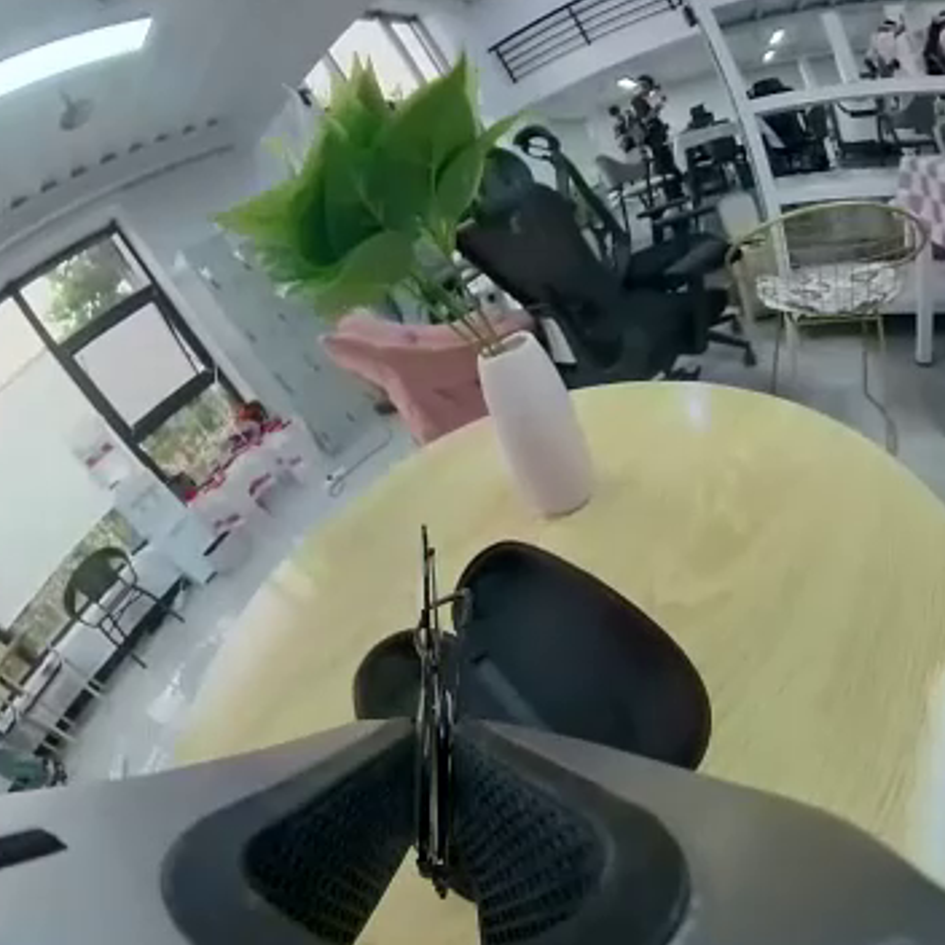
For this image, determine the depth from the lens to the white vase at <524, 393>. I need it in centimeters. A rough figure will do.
about 24 centimeters
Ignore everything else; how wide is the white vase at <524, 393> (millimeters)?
about 53 millimeters
